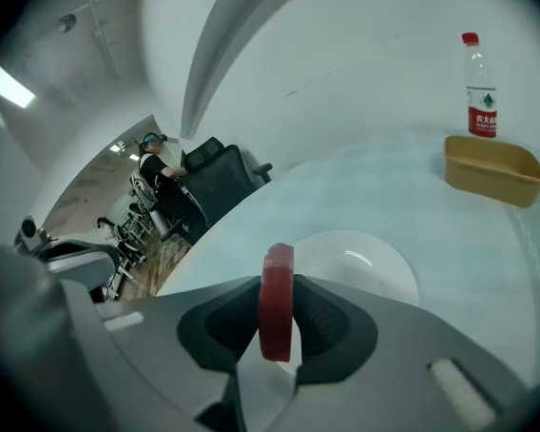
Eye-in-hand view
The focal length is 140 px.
<question>Where in the image can you see the plate? If it isn't there, say 'null'.</question>
<answer>(366,264)</answer>
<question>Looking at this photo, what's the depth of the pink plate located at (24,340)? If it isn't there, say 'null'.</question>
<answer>null</answer>
